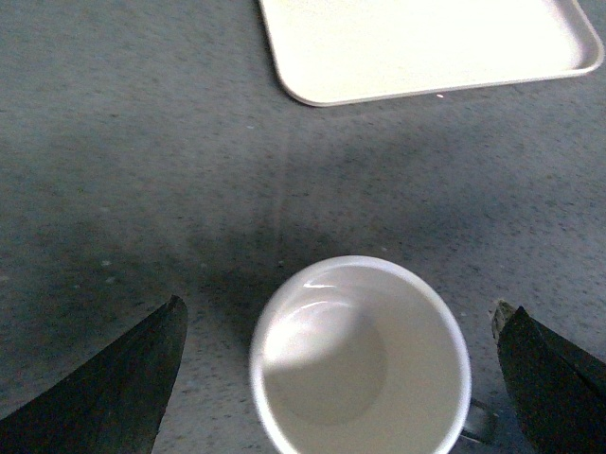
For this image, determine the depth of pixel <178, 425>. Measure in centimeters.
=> 20.6 centimeters.
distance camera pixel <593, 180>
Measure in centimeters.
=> 30.6 centimeters.
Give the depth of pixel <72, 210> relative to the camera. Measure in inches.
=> 9.7 inches.
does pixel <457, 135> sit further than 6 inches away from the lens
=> Yep.
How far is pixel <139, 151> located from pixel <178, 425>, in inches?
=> 7.1 inches.
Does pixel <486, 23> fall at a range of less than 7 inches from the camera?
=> Nope.
